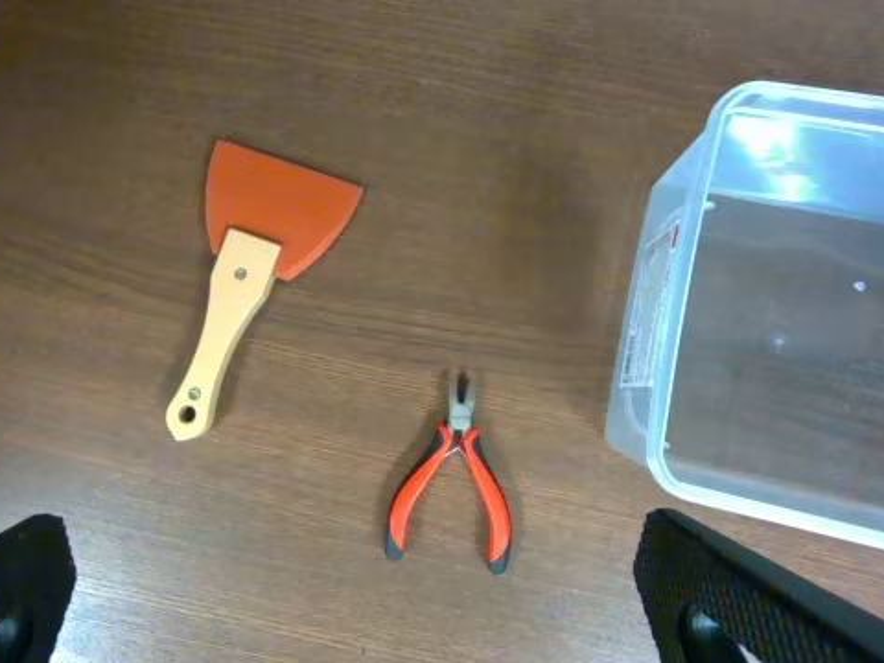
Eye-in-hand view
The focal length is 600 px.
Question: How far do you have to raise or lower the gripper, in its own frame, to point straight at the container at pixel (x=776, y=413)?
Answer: down: 0.118 meters

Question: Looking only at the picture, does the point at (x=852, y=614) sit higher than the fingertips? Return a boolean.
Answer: false

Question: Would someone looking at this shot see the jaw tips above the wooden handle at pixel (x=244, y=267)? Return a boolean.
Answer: false

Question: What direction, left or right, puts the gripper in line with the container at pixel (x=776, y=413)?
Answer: right

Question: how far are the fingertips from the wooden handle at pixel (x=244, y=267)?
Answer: 0.281 meters

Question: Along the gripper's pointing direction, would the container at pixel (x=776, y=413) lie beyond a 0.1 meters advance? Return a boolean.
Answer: true

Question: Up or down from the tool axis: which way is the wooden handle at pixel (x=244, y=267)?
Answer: down

